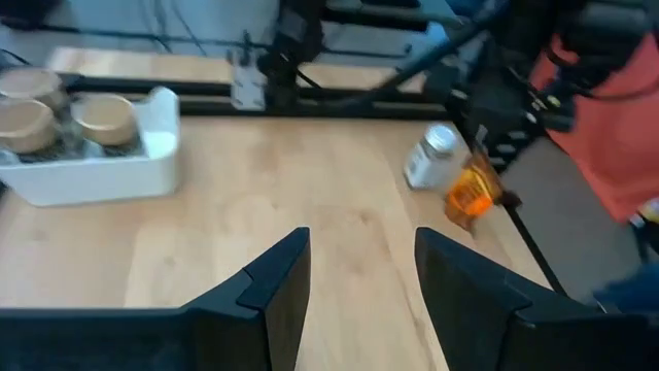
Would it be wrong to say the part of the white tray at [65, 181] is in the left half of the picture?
no
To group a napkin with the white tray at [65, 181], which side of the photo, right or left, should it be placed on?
left
